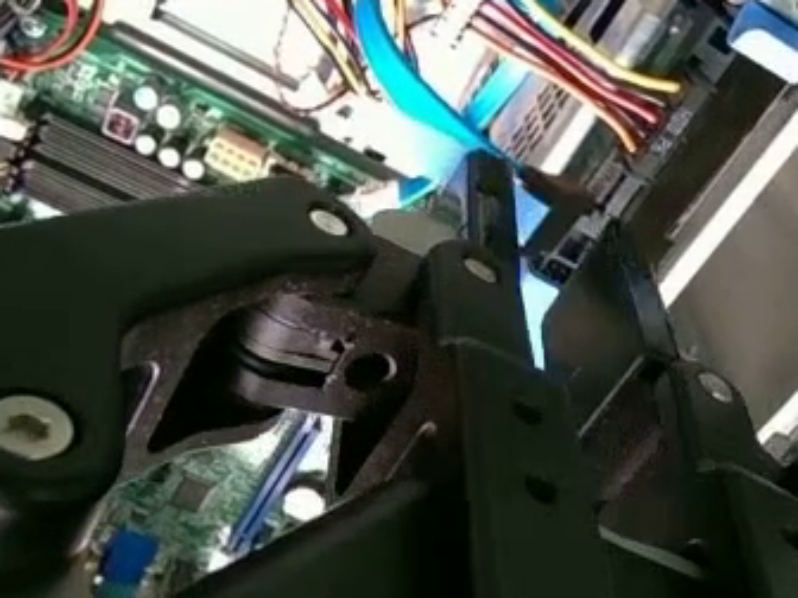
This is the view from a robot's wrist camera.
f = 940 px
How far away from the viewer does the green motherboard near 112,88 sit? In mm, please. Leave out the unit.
334
